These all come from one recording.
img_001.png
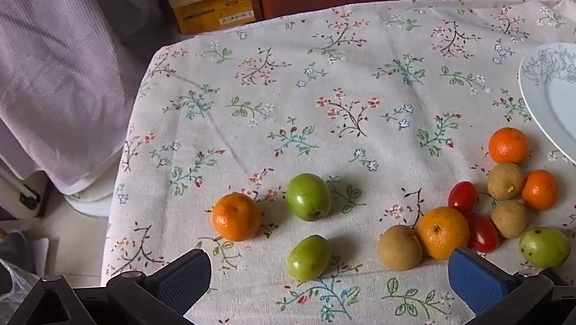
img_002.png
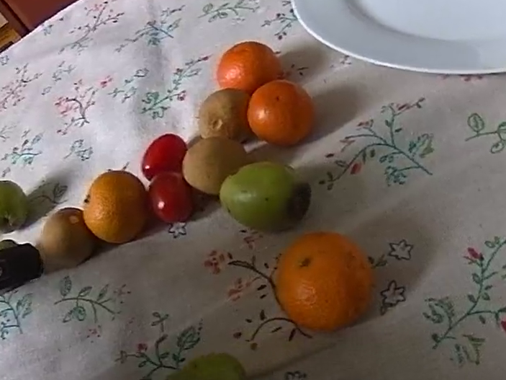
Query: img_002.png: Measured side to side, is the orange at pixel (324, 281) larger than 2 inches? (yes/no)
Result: No
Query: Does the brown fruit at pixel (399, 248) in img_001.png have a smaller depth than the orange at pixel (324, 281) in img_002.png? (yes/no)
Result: No
